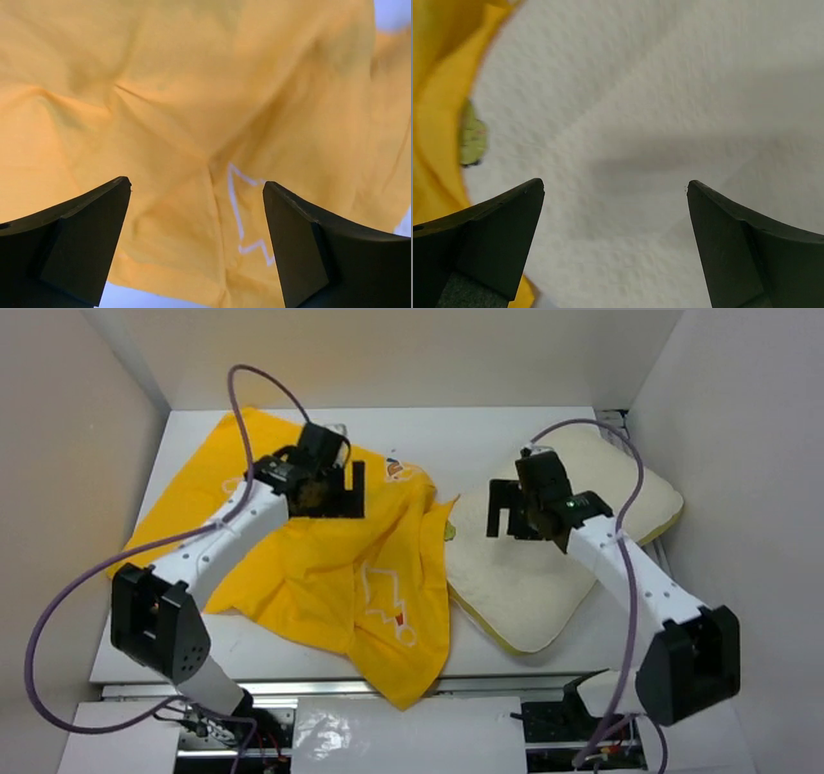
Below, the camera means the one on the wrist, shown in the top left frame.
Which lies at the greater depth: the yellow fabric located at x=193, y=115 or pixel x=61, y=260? The yellow fabric located at x=193, y=115 lies farther out.
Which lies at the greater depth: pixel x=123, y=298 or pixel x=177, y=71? Pixel x=123, y=298 lies farther out.
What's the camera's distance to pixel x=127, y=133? About 0.287 metres.
